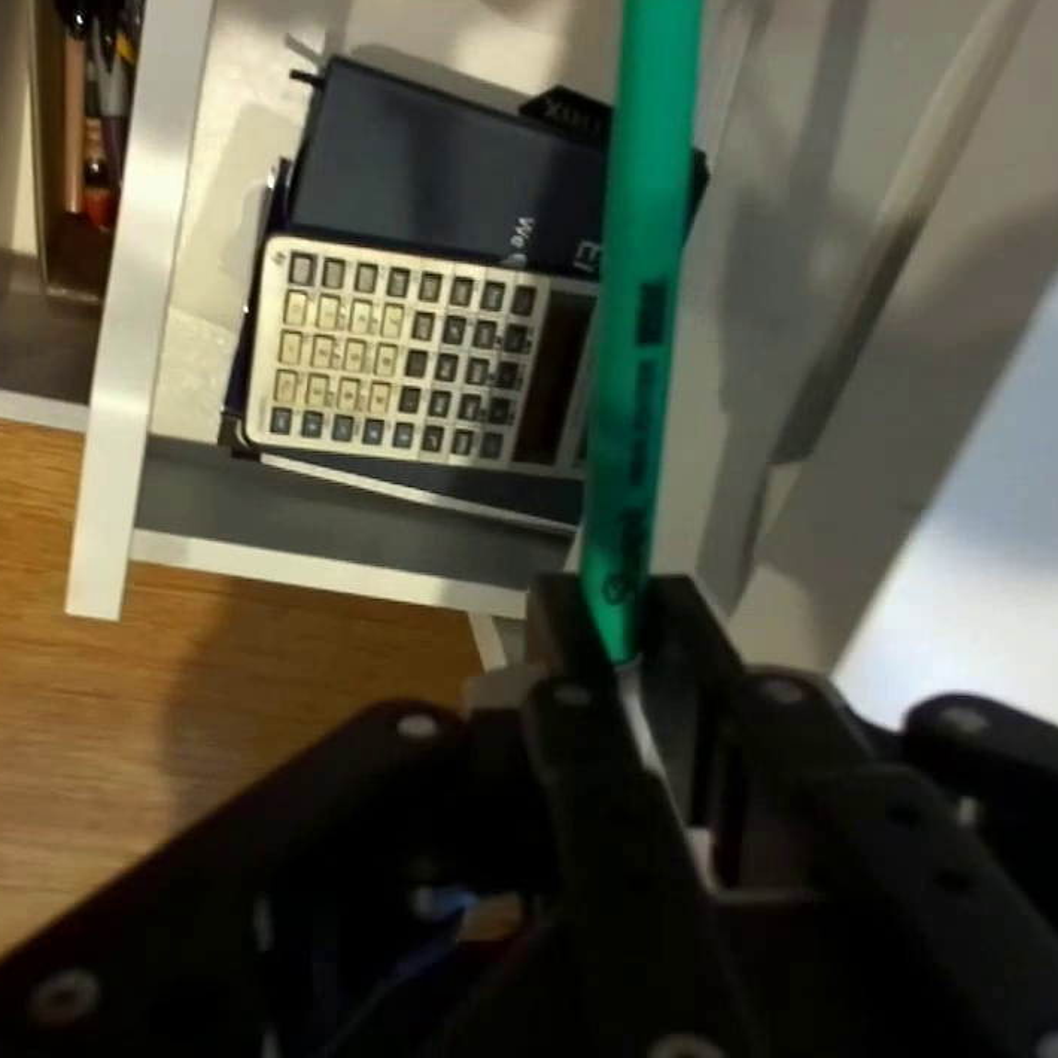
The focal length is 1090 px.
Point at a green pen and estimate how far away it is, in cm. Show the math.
Position in the image: (647, 254)
Edges: (594, 318), (674, 326)
Size in pixels = √((674 - 594)² + (326 - 318)²) = 80 px
Physical size ≈ 1.0 cm
Depth = focal length · physical size / size in pixels = 1090 · 1.0 / 80 = 13.6 cm
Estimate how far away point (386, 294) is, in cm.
35.1
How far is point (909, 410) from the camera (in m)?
0.173
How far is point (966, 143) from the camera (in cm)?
18.6
